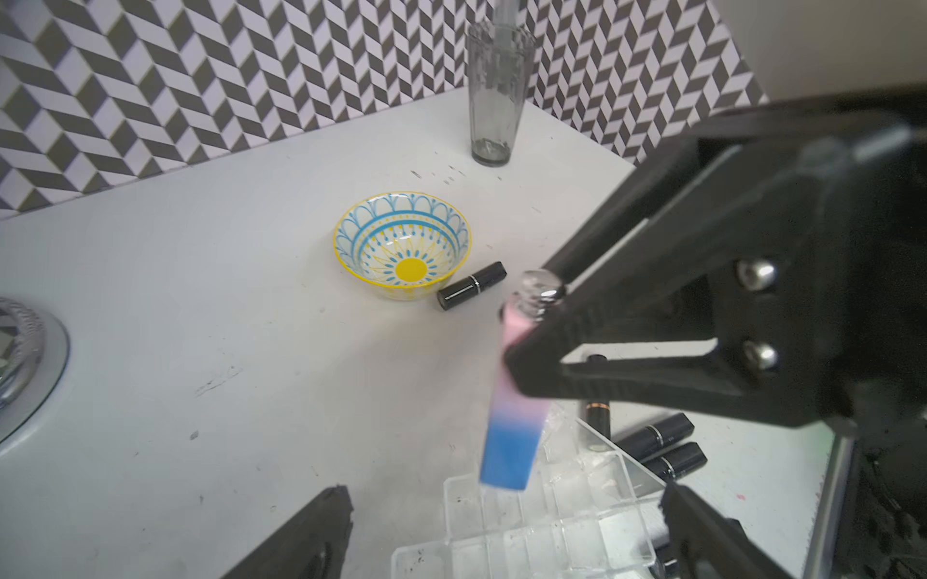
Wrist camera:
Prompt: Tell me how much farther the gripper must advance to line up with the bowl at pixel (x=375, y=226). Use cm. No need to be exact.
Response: 26 centimeters

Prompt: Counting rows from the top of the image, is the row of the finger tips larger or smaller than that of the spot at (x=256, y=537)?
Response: smaller

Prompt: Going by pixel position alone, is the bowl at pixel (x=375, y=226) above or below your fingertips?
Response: above

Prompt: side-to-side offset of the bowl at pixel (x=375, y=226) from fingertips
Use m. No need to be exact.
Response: left 0.12 meters

